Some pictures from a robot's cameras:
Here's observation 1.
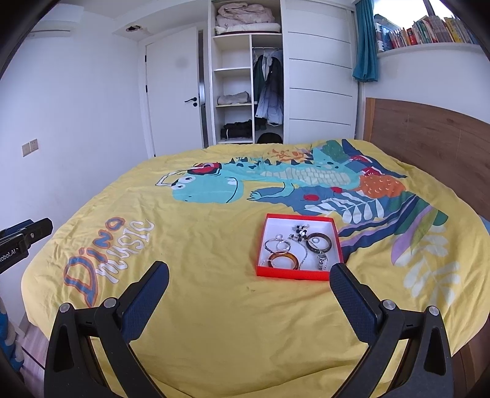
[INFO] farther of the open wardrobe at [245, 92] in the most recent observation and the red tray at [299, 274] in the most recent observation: the open wardrobe
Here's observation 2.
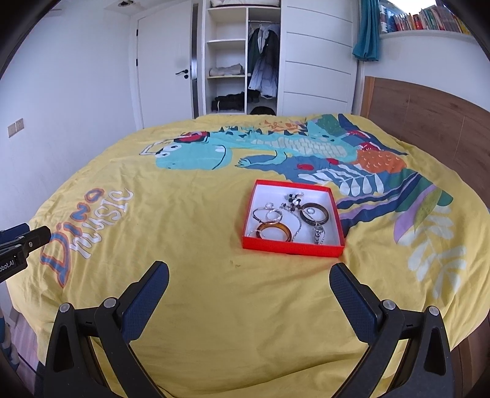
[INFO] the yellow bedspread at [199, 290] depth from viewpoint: 11.5 inches
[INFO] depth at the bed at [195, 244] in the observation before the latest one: 20.3 inches
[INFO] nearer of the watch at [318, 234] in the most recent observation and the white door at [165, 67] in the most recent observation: the watch
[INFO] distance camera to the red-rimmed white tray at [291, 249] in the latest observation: 13.8 inches
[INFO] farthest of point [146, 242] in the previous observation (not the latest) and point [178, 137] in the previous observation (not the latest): point [178, 137] in the previous observation (not the latest)
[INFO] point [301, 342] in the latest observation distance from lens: 8.7 inches
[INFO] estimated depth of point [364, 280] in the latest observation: 11.4 inches
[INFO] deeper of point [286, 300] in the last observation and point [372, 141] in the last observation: point [372, 141] in the last observation
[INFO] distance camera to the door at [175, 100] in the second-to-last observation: 75.3 inches
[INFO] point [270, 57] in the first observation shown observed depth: 52.7 inches
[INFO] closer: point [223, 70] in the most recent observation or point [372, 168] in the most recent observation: point [372, 168] in the most recent observation
